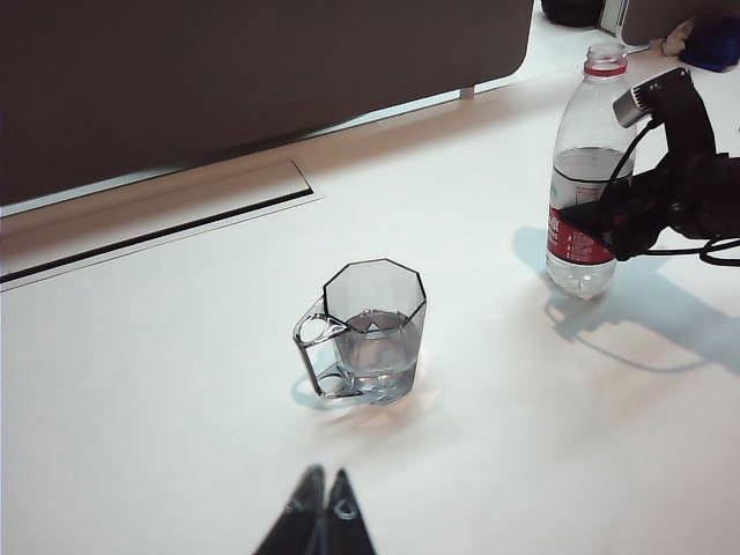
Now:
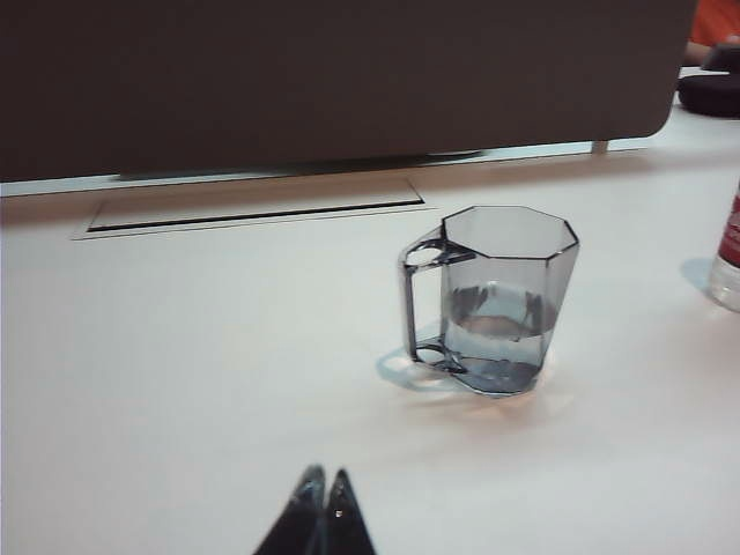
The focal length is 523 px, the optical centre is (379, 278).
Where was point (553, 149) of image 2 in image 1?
[427, 98]
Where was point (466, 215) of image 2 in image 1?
[342, 278]
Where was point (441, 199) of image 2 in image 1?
[327, 184]
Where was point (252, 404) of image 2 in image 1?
[200, 449]
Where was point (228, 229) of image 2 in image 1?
[135, 256]
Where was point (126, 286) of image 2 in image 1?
[58, 344]
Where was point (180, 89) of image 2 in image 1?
[48, 117]
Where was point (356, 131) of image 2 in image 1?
[236, 121]
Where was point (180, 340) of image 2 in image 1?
[124, 396]
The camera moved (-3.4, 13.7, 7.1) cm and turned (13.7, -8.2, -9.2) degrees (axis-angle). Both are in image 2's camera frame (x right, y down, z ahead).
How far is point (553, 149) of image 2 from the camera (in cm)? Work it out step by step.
Same point in image 1: (427, 98)
Lens distortion: small
Without the rotation = (427, 98) rotated by (-13.7, 8.2, 9.2) degrees = (518, 242)
Parallax in y = 242 - 149 = 93 px
Pixels from centre = 242 - 278 = -36 px
Depth = (focal length * move down - pixels from centre * move ahead) / parallax = (523 * 13.7 - (-36) * 7.1) / 93 = (7165.1 - (-255.6)) / 93 = 7420.7 / 93 = 79.8 cm
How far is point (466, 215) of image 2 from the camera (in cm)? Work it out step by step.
Same point in image 1: (342, 278)
Lens distortion: small
Without the rotation = (342, 278) rotated by (-13.7, 8.2, 9.2) degrees = (407, 405)
Parallax in y = 405 - 215 = 190 px
Pixels from centre = 405 - 278 = 127 px
Depth = (focal length * move down - pixels from centre * move ahead) / parallax = (523 * 13.7 - 127 * 7.1) / 190 = (7165.1 - 901.7) / 190 = 6263.4 / 190 = 33.0 cm
